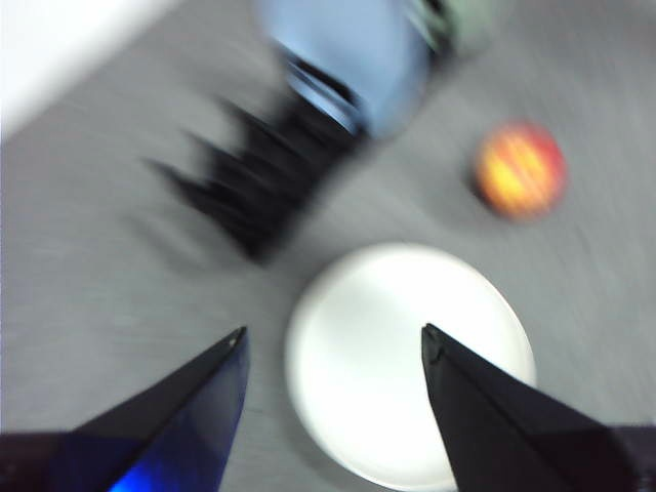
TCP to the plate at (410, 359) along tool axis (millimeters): 247
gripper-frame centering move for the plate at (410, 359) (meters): 0.068 right and 0.173 down
